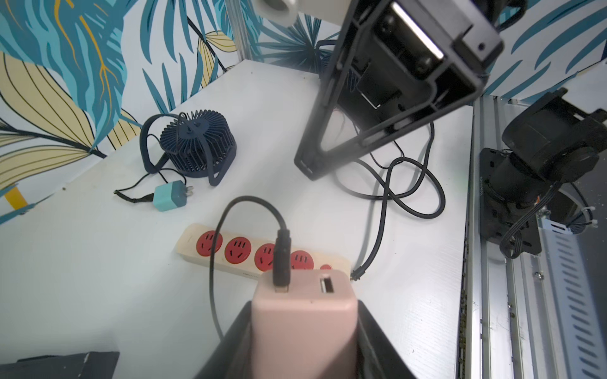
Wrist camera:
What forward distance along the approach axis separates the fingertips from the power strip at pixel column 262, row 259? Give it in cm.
15.4 cm
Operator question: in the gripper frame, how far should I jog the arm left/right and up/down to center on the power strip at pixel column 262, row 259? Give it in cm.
5.5 cm to the left and 12.2 cm down
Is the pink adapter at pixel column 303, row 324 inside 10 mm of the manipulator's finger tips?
no
